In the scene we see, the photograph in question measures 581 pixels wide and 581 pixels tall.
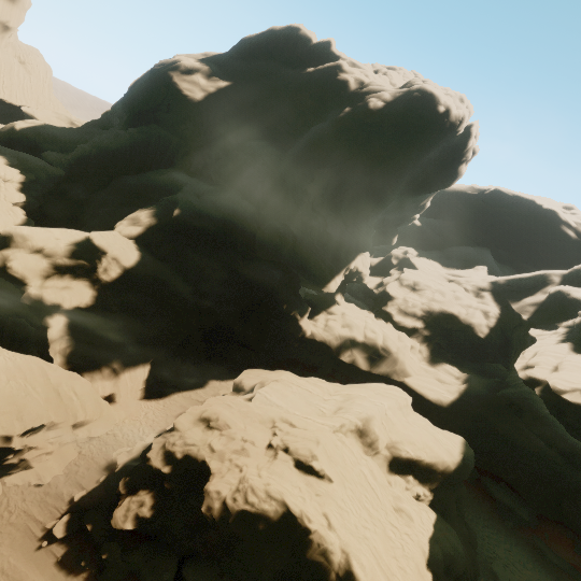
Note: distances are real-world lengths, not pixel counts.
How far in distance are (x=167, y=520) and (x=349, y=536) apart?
347 inches

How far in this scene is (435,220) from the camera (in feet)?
217

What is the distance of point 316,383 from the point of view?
83.1ft

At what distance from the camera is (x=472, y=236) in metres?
64.6

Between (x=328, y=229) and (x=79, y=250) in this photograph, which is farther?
(x=328, y=229)

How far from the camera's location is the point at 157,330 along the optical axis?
28.1 m

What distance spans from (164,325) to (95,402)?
742 centimetres

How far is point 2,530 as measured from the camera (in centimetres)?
1772

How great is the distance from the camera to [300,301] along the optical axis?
3748 cm

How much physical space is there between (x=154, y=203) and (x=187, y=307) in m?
13.0

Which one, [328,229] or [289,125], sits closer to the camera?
[328,229]

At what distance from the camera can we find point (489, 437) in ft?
105

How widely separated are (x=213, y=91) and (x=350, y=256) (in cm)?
2623

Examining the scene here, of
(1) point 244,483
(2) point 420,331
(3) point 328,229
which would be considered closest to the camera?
(1) point 244,483

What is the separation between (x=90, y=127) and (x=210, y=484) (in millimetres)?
55067

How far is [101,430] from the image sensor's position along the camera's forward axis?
23.4m

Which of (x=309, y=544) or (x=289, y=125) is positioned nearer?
(x=309, y=544)

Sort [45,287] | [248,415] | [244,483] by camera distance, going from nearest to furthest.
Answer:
[244,483]
[248,415]
[45,287]

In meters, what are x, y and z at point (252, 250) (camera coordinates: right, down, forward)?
(-4.17, -4.48, 38.05)

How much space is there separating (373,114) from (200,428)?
117 feet

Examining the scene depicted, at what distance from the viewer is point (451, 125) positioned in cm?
3806

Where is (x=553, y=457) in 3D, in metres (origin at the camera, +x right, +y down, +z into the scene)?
(23.59, 14.95, 30.14)

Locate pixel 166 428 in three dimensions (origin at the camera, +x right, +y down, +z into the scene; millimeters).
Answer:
(-8748, 9737, 24558)
